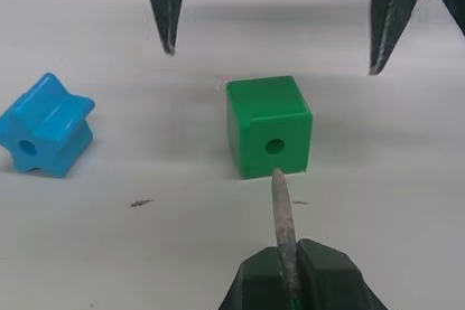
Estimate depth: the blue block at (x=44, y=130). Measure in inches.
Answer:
6.4 inches
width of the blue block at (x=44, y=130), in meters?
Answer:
0.037 meters
